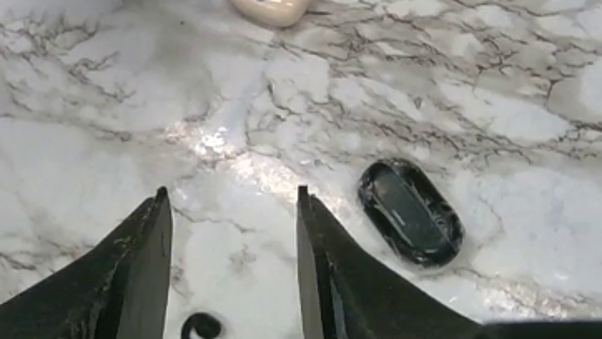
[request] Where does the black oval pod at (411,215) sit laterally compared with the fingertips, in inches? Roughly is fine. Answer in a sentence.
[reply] The side offset from the fingertips to the black oval pod at (411,215) works out to 4 inches to the right.
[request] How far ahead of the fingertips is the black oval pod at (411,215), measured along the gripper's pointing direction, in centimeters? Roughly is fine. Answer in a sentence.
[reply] In the gripper's forward direction, the gap from the tips to the black oval pod at (411,215) measures 11 centimeters.
